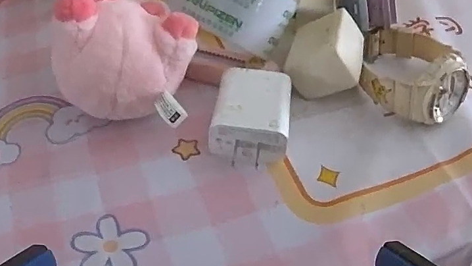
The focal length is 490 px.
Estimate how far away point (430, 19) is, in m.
0.39
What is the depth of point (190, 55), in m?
0.28
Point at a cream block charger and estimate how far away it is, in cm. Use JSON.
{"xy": [325, 54], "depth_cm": 28.9}
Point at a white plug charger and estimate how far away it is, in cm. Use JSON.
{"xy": [251, 118], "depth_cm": 27.0}
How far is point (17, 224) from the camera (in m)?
0.25
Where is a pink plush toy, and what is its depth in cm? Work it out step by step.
Location: (118, 57)
Endpoints: (52, 35), (182, 77)
Apparent size = sqrt((182 - 52)**2 + (77 - 35)**2) = 137 px
Actual size ~ 7.7 cm
Depth = focal length * actual size / apparent size = 490 * 7.7 / 137 = 27.5 cm
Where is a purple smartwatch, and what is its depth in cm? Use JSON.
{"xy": [368, 1], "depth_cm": 32.3}
